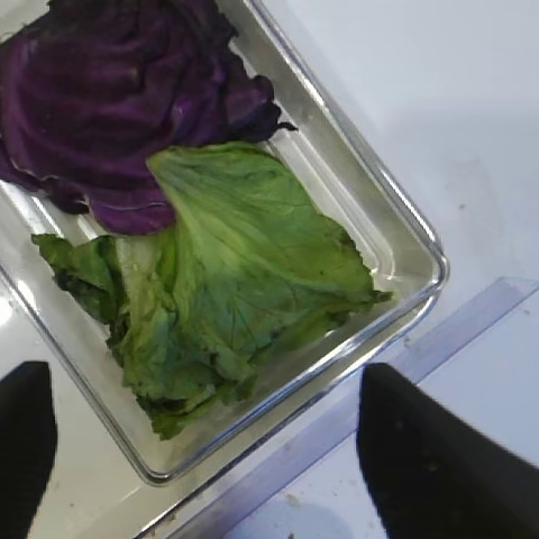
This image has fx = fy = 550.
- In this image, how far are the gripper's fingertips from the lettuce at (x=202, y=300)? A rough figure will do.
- 9 centimeters
